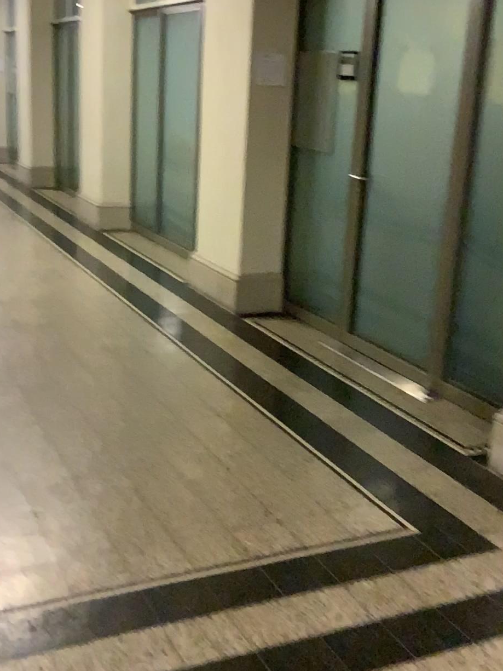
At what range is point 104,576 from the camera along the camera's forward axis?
2.81 meters

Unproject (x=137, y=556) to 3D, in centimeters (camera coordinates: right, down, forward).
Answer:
(-38, 73, 293)

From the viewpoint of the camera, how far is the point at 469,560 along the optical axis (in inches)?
118

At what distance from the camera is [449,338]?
4.50 meters

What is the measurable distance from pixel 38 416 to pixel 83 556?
1300 mm

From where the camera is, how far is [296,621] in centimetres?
261

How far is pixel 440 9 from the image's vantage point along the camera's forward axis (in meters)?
4.30

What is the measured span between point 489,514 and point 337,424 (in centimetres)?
101

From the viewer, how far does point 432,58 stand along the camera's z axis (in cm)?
440

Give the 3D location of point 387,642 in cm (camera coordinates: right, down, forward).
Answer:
(38, 86, 253)

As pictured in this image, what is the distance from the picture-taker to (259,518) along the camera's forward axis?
3.21 metres

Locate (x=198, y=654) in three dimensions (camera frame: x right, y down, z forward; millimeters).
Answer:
(-145, 868, 2439)

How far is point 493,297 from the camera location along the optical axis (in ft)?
13.9

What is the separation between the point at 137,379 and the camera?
4.71 metres
